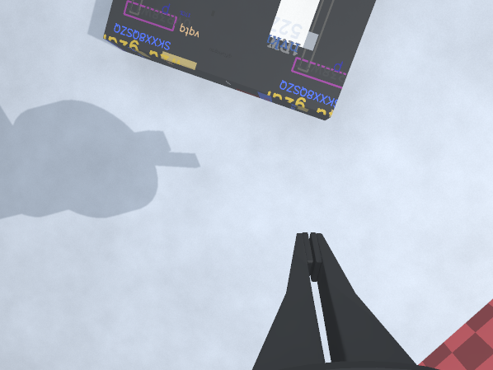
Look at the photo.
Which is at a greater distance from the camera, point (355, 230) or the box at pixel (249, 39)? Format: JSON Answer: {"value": "point (355, 230)"}
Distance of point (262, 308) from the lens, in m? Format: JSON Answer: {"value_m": 0.262}
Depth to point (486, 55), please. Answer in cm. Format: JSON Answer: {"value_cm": 22.4}
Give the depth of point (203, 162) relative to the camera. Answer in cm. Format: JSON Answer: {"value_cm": 25.4}
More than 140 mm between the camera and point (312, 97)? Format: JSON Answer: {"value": true}
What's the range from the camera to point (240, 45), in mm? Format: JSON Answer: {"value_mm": 211}
